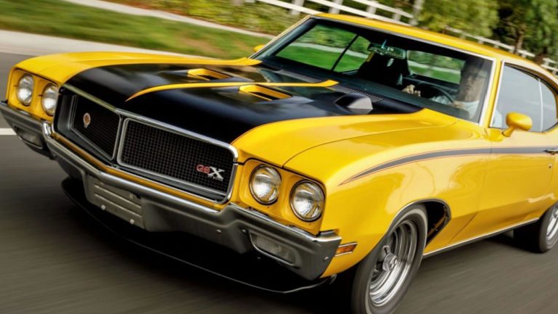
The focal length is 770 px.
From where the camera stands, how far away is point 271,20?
18.3m

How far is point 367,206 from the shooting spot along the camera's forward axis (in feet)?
11.2

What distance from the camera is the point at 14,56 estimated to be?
9.41m

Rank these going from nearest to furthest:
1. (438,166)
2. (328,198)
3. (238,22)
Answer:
(328,198)
(438,166)
(238,22)

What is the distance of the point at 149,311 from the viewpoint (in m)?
3.54

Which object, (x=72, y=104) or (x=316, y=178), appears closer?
(x=316, y=178)

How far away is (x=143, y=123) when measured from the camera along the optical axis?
11.9ft

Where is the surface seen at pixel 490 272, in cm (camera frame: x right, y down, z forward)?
(148, 81, 532)

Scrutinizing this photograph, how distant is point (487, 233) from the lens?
16.3ft

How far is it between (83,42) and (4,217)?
6.89 m

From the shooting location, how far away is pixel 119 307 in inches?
138

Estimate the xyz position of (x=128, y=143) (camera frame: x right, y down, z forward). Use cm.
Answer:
(-71, -6, 366)

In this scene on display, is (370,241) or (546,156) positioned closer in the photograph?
(370,241)

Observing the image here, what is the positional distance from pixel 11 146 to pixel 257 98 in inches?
104

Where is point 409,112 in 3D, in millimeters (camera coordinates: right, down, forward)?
(765, -259, 4481)

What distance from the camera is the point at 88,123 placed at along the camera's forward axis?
3.95m

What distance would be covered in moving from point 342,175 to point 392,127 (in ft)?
2.87

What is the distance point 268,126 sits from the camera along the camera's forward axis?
11.5ft

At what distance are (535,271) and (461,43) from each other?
185 centimetres

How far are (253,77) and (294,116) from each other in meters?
0.87

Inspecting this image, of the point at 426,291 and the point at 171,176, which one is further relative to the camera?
the point at 426,291

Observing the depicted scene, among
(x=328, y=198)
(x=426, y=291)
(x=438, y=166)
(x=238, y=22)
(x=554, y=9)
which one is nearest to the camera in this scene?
(x=328, y=198)

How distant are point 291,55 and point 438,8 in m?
16.8
